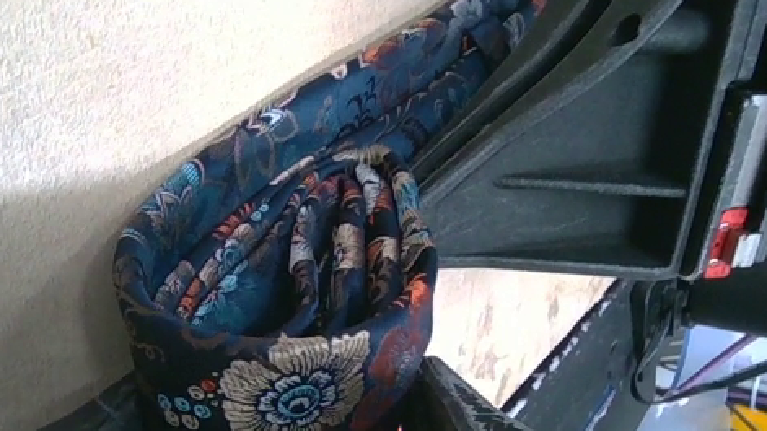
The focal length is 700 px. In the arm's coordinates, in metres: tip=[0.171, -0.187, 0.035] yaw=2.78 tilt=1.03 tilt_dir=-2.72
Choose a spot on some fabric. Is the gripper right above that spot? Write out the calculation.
Fabric: at (277, 256)
Going straight down, the gripper lands at: (296, 373)
Offset right in the picture ≈ 0.005 m (as if seen from straight overhead; perspective puts the point's pixel left of the landing spot)
Offset up in the picture ≈ 0.023 m
Picture right, in the arm's axes = (cos(yaw), sin(yaw)) = (cos(2.78), sin(2.78)) = (-0.935, 0.354)
Picture up, in the arm's axes = (-sin(yaw), cos(yaw)) = (-0.354, -0.935)
Move = offset right × picture right + offset up × picture up = 0.005 × (-0.935, 0.354) + 0.023 × (-0.354, -0.935) = (-0.013, -0.020) m
Goal = tip + move = (0.171, -0.187) + (-0.013, -0.020) = (0.158, -0.207) m
Distance to move = √((-0.013)² + (-0.020)²) = 0.024 m
Lined up (within 0.02 m)? 0.024 ≥ 0.02, so no
